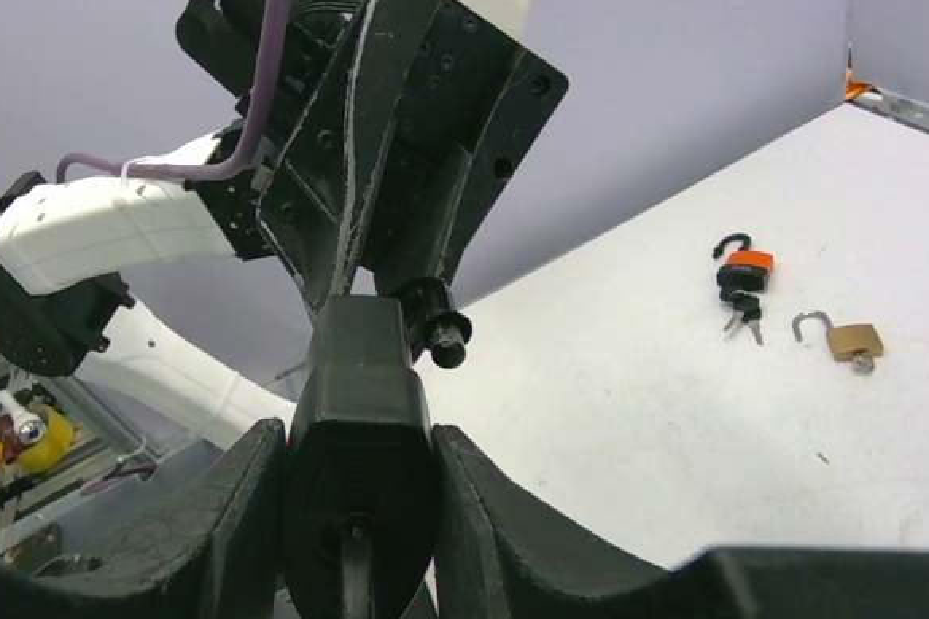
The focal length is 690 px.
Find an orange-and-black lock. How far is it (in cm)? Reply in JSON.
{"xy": [743, 274], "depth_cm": 69.7}
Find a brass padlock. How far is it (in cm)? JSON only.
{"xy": [855, 341], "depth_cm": 60.8}
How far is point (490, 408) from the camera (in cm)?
75.1
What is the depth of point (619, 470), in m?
0.633
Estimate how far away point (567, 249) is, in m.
0.917
